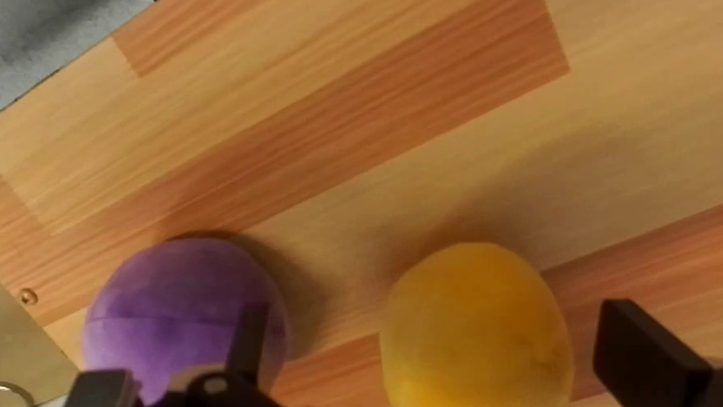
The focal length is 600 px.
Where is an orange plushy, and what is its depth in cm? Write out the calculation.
Location: (473, 358)
Endpoints: (380, 349), (572, 349)
Size in pixels = 572 - 380 = 192 px
True size ≈ 5.6 cm
Distance = focal length * true size / size in pixels = 600 * 5.6 / 192 = 17.5 cm
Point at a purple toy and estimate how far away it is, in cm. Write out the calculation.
Location: (170, 308)
Endpoints: (81, 340), (279, 296)
Size in pixels = sqrt((279 - 81)^2 + (340 - 296)^2) = 203 px
True size ≈ 6.4 cm
Distance = focal length * true size / size in pixels = 600 * 6.4 / 203 = 18.9 cm
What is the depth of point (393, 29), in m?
0.177
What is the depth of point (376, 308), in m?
0.225
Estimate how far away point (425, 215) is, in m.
0.204
